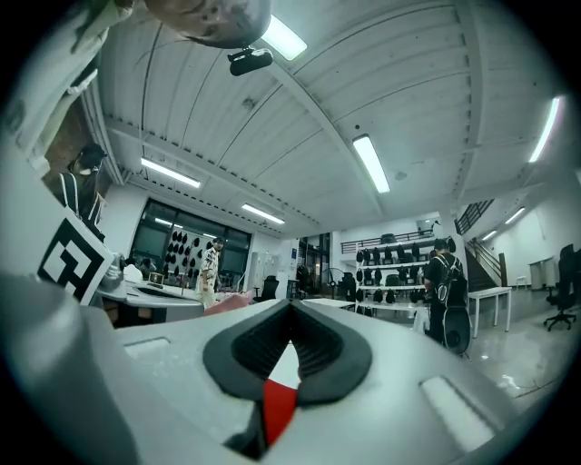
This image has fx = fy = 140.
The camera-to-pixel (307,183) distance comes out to 2.63 m.
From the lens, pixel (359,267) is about 2.73 m away.
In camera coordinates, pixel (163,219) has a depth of 3.14 m.
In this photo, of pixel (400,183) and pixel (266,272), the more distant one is pixel (266,272).
